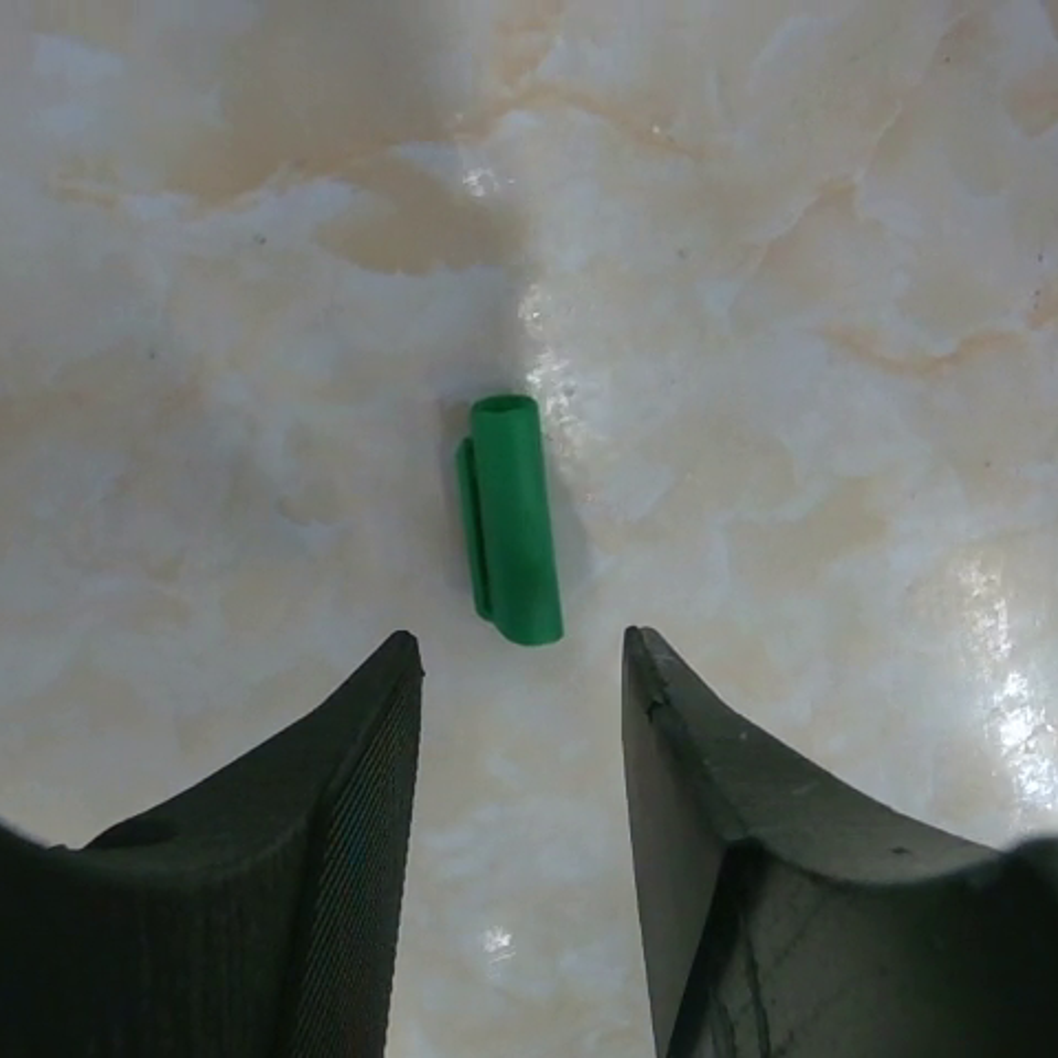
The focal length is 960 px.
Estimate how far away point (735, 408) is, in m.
0.161
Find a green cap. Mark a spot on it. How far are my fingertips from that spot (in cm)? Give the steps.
Where the fingertips would meet: pixel (523, 653), depth ≈ 14.9 cm
Green cap: pixel (497, 457), depth ≈ 15.0 cm
Forward = object depth - fingertip depth = 15.0 - 14.9 = 0.1 cm
Right of the fingertips ≈ -0.4 cm
Down from the fingertips ≈ -3.1 cm
Straight-line distance = √(forward² + right² + down²) = √(0.1² + (-0.4)² + (-3.1)²) = 3.1 cm
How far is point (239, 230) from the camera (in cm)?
13.7
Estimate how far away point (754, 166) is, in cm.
14.5
